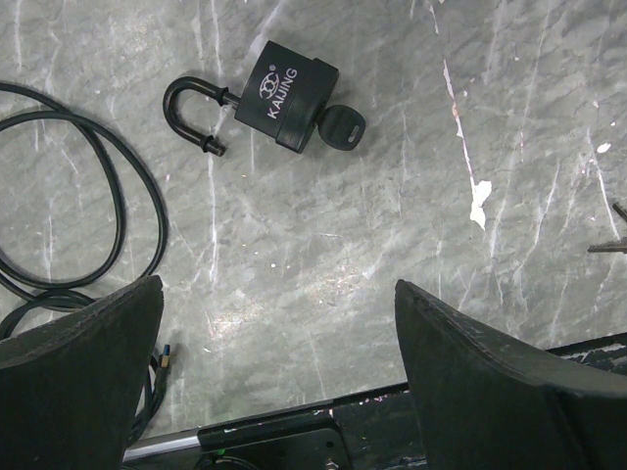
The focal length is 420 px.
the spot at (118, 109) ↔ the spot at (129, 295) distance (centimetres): 22
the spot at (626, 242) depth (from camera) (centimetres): 29
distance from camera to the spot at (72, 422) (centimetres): 9
